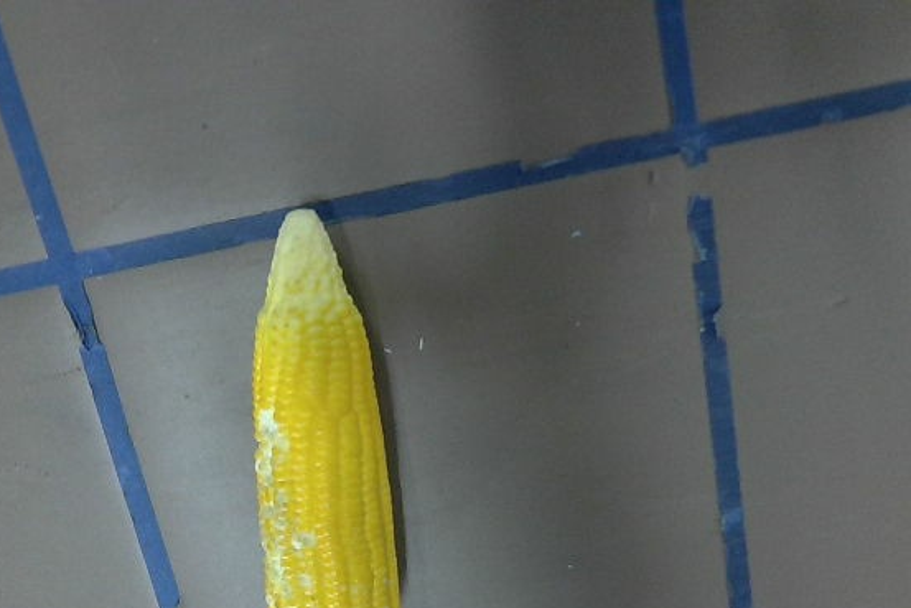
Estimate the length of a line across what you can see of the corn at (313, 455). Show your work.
True size ≈ 4.6 cm
Opposite edges: (256, 461), (382, 450)
Size in the image = √((382 − 256)² + (461 − 450)²) = 126 px
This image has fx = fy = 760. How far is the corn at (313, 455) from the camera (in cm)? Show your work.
Distance = focal length × true size ÷ size in the image = 760 × 4.6 ÷ 126 = 27.7 cm
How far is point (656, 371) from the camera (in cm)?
30.3
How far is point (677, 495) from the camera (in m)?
0.318
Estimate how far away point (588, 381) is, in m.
0.304
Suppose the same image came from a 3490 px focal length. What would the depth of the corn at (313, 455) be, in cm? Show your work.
Distance = focal length × true size ÷ size in the image = 3490 × 4.6 ÷ 126 = 127.4 cm
